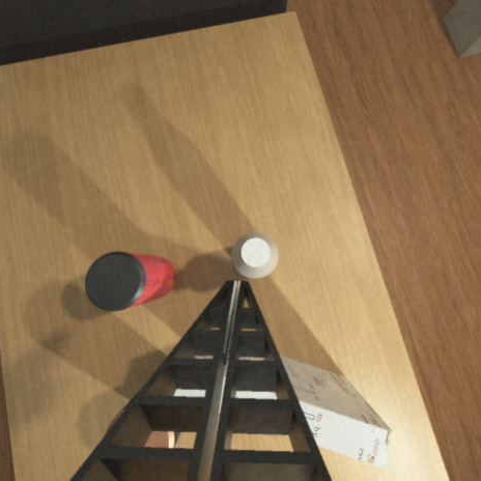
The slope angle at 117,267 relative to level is 0 deg.
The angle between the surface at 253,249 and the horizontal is 0 deg.
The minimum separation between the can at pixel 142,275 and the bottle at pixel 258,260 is 9.7 centimetres.
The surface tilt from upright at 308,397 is 0 deg.
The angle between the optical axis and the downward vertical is 7 deg.
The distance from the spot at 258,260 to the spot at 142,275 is 13.3 centimetres.
